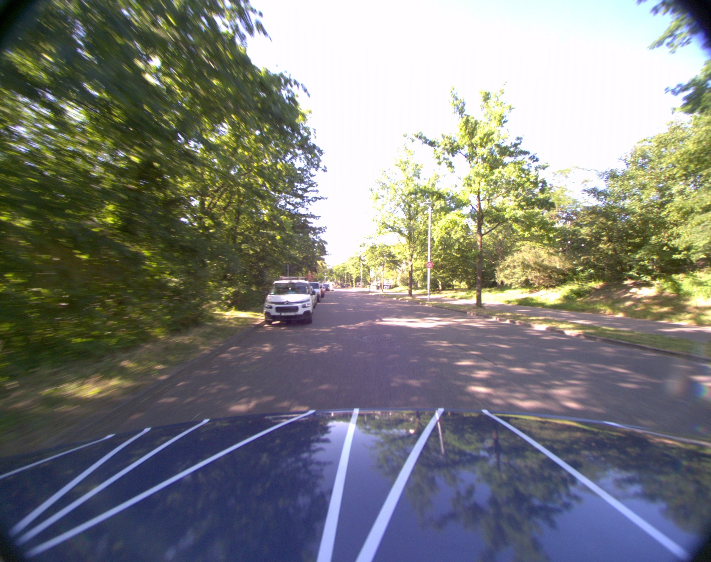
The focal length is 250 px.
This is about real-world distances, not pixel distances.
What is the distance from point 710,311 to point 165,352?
19.2m

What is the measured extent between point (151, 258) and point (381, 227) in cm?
2044

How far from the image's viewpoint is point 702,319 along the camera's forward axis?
10.1 m

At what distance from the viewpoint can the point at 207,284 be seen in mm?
7666

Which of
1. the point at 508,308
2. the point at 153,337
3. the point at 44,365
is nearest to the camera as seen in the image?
the point at 44,365

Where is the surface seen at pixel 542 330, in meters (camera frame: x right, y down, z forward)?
(7.24, 1.83, 9.76)

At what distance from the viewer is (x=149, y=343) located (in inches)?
228

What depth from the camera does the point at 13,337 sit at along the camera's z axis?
395 centimetres

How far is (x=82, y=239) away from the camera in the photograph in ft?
13.2

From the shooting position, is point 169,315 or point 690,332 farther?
point 690,332

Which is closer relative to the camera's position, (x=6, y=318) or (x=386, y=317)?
(x=6, y=318)

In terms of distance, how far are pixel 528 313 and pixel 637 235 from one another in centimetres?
639

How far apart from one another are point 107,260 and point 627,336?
1495 cm

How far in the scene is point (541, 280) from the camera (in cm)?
2054

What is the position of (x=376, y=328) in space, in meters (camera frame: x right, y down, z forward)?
(0.78, 1.75, 9.78)

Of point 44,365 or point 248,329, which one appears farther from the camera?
point 248,329

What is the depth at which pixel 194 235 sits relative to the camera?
7800 millimetres

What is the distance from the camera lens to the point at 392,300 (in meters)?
27.5

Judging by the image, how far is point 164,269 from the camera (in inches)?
219

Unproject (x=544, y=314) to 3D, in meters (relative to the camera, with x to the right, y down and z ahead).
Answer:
(10.99, 1.81, 14.63)

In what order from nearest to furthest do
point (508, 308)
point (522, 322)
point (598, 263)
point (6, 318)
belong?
point (6, 318) < point (522, 322) < point (598, 263) < point (508, 308)

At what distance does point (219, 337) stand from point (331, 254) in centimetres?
3823

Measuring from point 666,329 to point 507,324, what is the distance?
18.2ft
